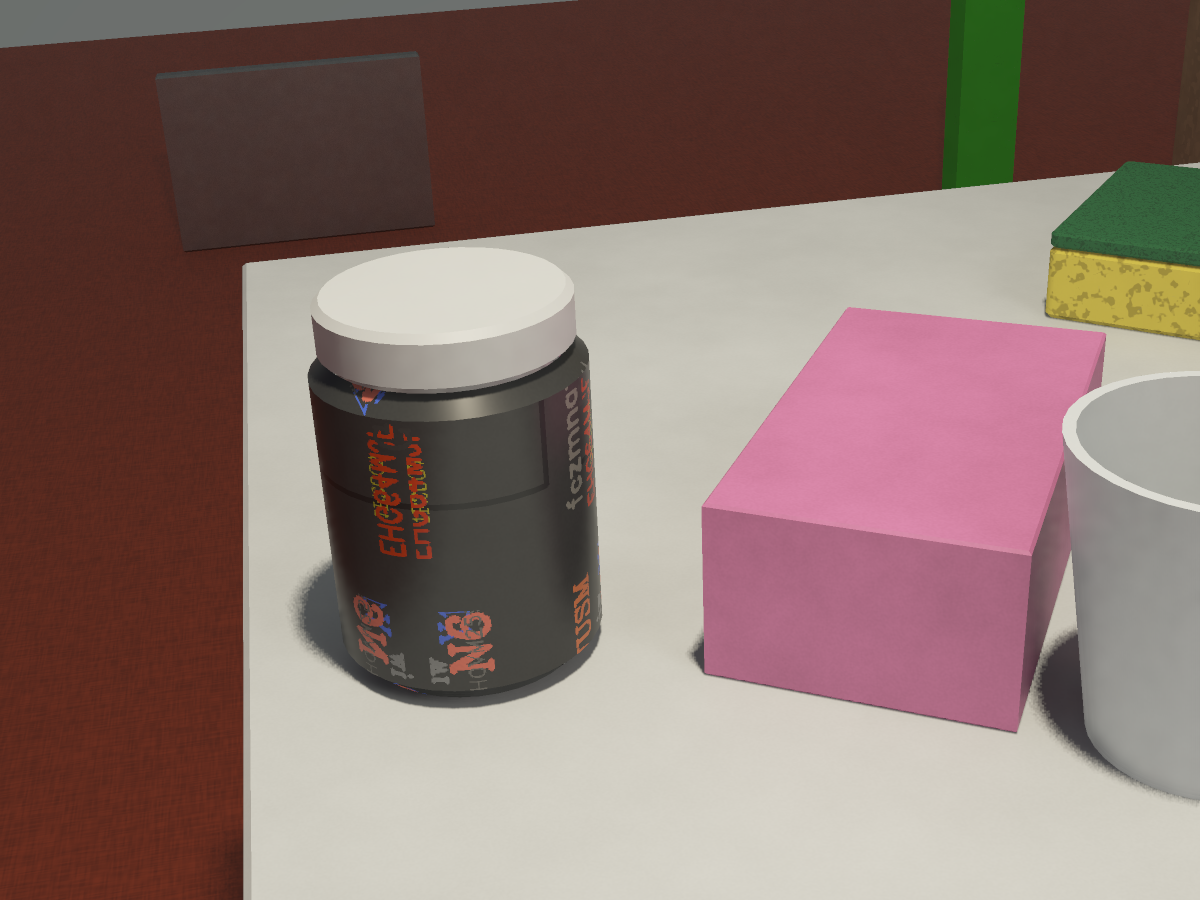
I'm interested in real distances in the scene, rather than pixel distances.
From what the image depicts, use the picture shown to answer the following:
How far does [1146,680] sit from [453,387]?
169 mm

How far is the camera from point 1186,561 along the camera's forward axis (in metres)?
0.333

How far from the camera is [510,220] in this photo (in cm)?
285.6

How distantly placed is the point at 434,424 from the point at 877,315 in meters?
0.184

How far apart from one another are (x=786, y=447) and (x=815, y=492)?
0.087 ft

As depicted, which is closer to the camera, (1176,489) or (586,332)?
(1176,489)

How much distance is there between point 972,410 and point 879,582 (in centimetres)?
7.5

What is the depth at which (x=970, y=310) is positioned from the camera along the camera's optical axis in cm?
64.2

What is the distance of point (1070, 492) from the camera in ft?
1.180

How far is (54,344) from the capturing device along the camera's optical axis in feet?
7.907

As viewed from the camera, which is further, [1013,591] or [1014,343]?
[1014,343]

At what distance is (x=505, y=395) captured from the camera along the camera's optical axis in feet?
1.242

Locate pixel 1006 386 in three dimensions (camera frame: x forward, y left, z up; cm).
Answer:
(45.2, -11.4, 1.8)

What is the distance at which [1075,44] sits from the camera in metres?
3.915

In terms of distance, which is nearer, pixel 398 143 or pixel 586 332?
pixel 586 332

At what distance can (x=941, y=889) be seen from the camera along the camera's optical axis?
1.124ft

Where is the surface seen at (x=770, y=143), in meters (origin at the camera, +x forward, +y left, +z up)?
(3.235, -0.342, 0.616)

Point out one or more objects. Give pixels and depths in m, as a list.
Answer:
- box (901, 517): 0.386 m
